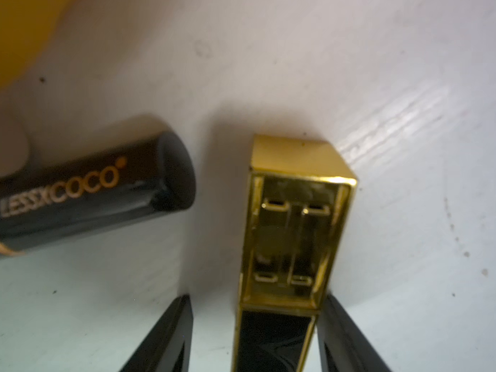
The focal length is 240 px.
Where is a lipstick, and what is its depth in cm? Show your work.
Location: (293, 235)
Opposite edges: (241, 260), (332, 269)
Size in the image = sqrt((332 - 241)^2 + (269 - 260)^2) = 91 px
True size ≈ 2.4 cm
Distance = focal length * true size / size in the image = 240 * 2.4 / 91 = 6.3 cm
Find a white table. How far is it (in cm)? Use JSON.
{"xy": [442, 72], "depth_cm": 5.9}
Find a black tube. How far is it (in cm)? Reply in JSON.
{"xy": [70, 206], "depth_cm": 5.7}
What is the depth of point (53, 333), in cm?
10.3
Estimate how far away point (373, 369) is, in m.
0.060
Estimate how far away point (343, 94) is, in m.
0.062
